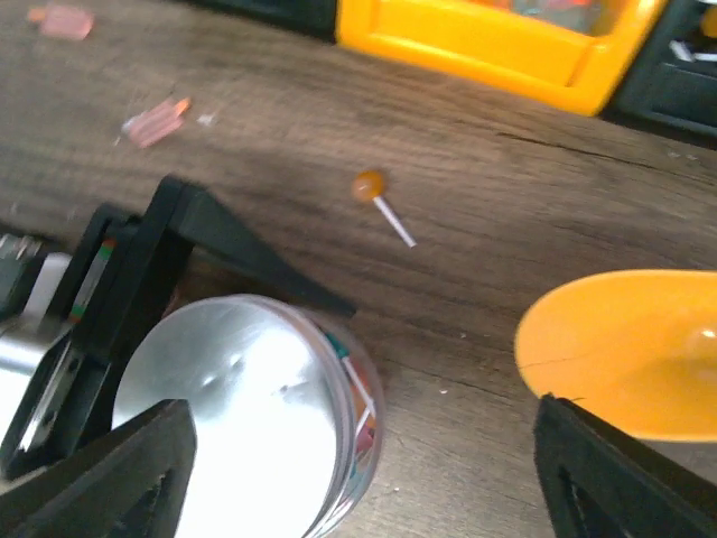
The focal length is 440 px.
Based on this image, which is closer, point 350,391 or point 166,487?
point 166,487

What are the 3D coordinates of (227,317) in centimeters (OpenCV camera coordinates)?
(-4.1, 1.6, 14.0)

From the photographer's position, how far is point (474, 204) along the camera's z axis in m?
0.21

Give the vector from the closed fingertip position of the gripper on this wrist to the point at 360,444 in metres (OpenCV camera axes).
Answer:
(0.000, 0.026, 0.055)

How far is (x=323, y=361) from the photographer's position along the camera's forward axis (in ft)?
0.45

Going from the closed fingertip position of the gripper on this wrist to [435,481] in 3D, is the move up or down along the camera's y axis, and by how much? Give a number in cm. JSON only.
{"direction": "down", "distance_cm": 6.2}

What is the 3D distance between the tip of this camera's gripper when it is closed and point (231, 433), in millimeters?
60

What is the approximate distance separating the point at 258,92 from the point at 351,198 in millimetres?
79

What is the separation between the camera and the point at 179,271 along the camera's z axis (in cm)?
18.7

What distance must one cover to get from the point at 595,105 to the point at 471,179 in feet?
0.20

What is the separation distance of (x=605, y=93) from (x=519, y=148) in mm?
45

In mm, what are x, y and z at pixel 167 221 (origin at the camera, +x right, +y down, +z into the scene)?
(-67, -17, 155)

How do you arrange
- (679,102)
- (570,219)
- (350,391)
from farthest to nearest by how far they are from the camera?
(570,219) > (679,102) > (350,391)

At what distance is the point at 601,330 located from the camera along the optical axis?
0.545 feet

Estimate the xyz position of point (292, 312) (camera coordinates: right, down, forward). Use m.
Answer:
(-0.021, 0.014, 0.146)

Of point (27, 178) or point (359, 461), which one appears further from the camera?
point (27, 178)

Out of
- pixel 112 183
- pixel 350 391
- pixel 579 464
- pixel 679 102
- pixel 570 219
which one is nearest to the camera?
pixel 579 464

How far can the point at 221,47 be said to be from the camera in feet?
0.79

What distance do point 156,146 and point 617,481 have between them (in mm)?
246

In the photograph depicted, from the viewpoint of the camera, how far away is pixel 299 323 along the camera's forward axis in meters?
0.14

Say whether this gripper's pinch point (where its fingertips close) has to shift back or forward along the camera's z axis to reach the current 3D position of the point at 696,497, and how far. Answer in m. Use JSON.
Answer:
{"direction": "back", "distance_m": 0.038}

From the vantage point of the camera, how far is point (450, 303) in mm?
209

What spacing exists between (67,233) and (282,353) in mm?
169

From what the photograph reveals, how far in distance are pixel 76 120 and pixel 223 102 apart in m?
0.09

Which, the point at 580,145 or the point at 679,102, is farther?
the point at 580,145

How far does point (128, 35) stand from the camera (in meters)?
0.25

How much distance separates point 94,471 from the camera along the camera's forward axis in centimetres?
6.3
